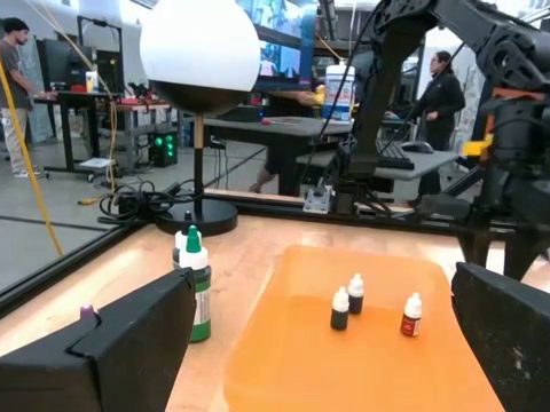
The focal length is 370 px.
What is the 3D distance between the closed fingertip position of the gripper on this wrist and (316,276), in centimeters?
36.7

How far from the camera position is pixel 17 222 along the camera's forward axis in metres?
2.83

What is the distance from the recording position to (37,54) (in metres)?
4.08

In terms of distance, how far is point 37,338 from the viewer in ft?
1.23

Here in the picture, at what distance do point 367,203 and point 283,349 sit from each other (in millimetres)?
464

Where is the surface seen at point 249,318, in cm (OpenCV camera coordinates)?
(-2.9, 12.9, 42.4)

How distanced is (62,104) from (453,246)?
395.2 cm

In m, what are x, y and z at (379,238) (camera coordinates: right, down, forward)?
(0.196, 0.061, 0.686)

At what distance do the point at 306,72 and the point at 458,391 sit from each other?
1.57 metres

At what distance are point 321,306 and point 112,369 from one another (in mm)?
410

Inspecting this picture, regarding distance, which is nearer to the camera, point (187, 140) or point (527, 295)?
point (527, 295)

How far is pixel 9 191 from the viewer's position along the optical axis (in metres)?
3.52

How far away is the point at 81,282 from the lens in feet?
1.59

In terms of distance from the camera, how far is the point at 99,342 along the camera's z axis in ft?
0.21

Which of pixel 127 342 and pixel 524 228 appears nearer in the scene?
pixel 127 342

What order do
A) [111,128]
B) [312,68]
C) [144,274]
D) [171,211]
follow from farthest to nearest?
[111,128] → [312,68] → [171,211] → [144,274]

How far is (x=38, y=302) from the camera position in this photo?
434mm

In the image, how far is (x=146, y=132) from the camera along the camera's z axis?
4.49 metres

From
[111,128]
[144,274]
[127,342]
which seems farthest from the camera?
[111,128]

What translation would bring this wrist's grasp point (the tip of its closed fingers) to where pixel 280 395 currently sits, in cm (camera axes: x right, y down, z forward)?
(-0.9, 14.3, 20.7)

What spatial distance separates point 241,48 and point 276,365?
0.47 m

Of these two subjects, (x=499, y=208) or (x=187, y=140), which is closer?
(x=499, y=208)

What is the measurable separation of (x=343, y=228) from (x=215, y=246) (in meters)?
0.26

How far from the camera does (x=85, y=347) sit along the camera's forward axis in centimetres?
6.2

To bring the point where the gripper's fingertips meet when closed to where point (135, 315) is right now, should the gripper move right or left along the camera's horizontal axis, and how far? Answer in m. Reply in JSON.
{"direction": "left", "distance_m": 0.042}

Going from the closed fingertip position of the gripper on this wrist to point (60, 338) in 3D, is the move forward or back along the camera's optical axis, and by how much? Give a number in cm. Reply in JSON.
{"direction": "back", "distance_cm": 4.3}

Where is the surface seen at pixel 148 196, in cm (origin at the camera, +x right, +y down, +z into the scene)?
(-23.0, -1.8, 68.3)
